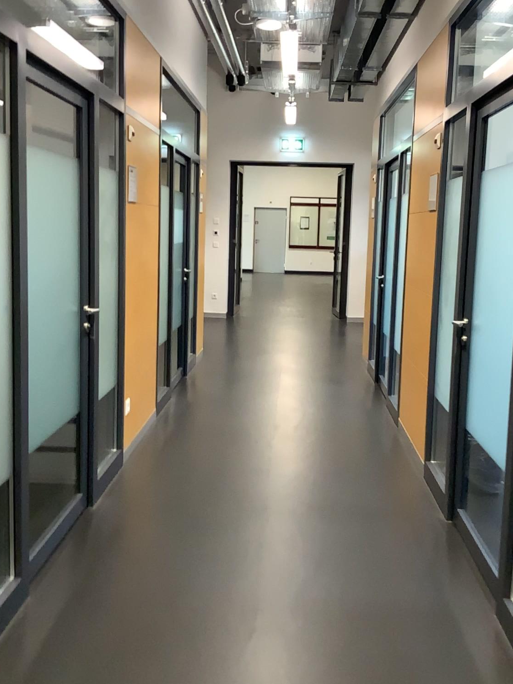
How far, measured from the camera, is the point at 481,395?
321 cm

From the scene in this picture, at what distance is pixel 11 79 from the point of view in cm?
243

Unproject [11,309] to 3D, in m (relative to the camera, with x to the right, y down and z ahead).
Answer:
(-0.83, -0.11, 2.50)

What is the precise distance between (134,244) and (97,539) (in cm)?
180

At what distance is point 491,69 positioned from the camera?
3.04 m

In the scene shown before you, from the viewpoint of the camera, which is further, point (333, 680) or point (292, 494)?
point (292, 494)

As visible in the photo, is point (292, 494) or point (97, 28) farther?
point (292, 494)

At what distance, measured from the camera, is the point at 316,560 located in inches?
128

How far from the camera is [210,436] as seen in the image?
5.00 meters

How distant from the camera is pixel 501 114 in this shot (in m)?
2.99

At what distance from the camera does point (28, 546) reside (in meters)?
2.92

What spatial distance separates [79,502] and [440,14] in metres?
3.23

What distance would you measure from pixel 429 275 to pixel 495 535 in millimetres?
1873

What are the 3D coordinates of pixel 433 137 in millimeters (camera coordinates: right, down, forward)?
(1015, -1169, 4125)

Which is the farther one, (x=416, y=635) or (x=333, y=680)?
(x=416, y=635)

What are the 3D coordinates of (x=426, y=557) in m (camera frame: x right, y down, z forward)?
(0.76, 0.96, 3.30)

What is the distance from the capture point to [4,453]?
8.44ft

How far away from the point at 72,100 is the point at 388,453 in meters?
2.87

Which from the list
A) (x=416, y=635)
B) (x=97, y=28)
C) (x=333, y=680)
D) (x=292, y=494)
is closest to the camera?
(x=333, y=680)

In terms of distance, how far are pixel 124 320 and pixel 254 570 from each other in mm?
1843

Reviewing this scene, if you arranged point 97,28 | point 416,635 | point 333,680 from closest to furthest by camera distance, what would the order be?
1. point 333,680
2. point 416,635
3. point 97,28

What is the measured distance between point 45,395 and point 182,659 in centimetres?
124

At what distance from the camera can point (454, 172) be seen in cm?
375
